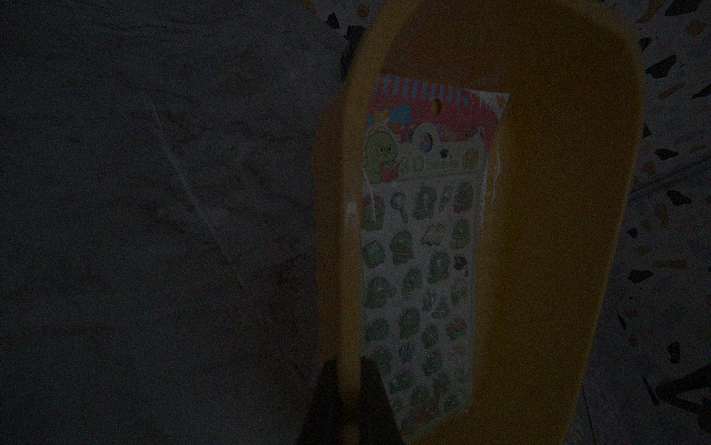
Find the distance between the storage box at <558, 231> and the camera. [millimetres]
The depth is 143 mm.
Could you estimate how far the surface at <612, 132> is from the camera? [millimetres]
About 119 mm from the camera.
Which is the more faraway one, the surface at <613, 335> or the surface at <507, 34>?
The more distant is the surface at <613, 335>.
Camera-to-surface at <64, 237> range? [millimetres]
That's 164 mm.
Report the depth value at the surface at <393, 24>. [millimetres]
About 64 mm.
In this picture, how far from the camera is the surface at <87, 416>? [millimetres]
Approximately 140 mm.
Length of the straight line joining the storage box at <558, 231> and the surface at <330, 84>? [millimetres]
I'd say 343 mm.
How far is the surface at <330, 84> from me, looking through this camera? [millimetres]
373 mm, roughly.
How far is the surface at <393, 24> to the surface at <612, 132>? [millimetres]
My estimate is 126 mm.
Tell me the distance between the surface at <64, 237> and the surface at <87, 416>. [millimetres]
~105 mm
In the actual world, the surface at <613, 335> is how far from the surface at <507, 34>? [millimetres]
Close to 695 mm.
